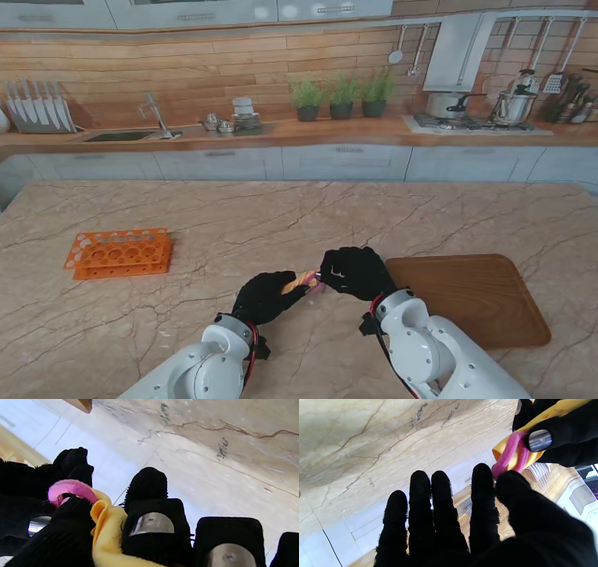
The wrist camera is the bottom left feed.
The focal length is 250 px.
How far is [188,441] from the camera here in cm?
21.6

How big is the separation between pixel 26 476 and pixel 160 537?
17.5 centimetres

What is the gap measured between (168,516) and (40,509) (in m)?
0.088

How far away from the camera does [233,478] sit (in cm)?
21.8

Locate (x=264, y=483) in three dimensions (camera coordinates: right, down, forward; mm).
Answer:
(87, 1, 179)

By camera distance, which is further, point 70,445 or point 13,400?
point 13,400

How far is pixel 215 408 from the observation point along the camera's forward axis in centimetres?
13.8

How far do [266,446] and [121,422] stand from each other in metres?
0.223

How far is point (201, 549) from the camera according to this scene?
7.2cm

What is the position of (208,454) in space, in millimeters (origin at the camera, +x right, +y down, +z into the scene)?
(51, -24, 209)

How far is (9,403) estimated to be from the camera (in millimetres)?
862

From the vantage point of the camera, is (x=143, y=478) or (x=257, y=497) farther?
(x=257, y=497)

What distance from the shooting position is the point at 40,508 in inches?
5.55

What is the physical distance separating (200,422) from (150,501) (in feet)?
0.320

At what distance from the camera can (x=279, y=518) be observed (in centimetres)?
22.8

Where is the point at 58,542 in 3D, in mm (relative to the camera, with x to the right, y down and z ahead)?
(-26, 18, 75)

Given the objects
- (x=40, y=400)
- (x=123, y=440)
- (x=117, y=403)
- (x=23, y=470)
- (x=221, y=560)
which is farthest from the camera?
(x=40, y=400)

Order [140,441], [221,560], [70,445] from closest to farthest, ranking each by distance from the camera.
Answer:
[221,560] → [140,441] → [70,445]

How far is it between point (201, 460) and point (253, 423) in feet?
0.375

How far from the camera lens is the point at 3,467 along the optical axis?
0.212 m

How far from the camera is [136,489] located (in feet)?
0.347

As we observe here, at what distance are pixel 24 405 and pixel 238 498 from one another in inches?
31.71

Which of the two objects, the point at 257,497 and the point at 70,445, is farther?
the point at 70,445
